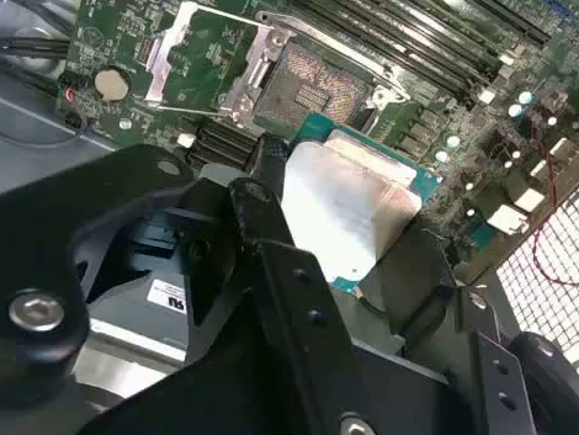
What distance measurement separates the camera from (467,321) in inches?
4.17

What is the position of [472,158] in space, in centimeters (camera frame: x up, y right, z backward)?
(4.0, 12.3, -32.3)

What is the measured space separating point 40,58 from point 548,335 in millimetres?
348

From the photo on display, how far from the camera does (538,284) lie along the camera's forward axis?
0.288 meters

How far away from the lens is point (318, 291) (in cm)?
8.4

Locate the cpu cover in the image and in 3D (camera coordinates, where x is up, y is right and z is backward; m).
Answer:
[195,54], at (0.098, -0.056, -0.296)

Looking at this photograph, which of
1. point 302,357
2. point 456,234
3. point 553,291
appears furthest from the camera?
point 456,234

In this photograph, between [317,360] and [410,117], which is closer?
[317,360]

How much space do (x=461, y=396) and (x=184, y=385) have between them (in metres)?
0.051

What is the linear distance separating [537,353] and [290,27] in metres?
0.230

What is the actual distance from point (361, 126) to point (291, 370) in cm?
26.3

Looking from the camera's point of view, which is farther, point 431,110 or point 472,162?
point 472,162

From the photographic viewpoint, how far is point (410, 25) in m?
0.277

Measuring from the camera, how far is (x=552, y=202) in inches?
11.96

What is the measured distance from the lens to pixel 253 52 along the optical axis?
28.5 centimetres

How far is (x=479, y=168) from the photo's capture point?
1.073 ft

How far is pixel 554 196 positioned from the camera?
280 mm

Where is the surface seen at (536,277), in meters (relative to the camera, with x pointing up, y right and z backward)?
(-0.037, 0.152, -0.292)
